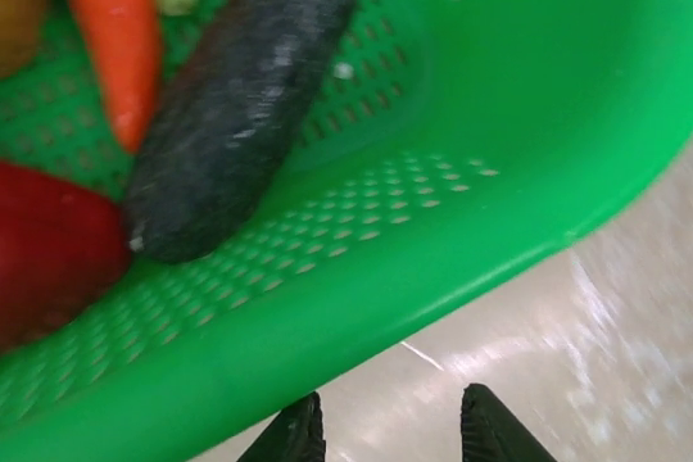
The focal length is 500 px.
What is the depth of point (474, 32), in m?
0.164
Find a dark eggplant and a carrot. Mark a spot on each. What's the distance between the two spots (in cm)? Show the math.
Dark eggplant: at (234, 126), depth ≈ 13.4 cm
Carrot: at (112, 36), depth ≈ 14.6 cm
Difference in the image plane ≈ 4.9 cm
Depth difference = 14.6 - 13.4 = 1.2 cm
Total distance = √(difference in the image plane² + depth difference²) = √(4.9² + 1.2²) = 5.0 cm
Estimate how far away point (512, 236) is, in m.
0.089
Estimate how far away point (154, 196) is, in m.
0.135
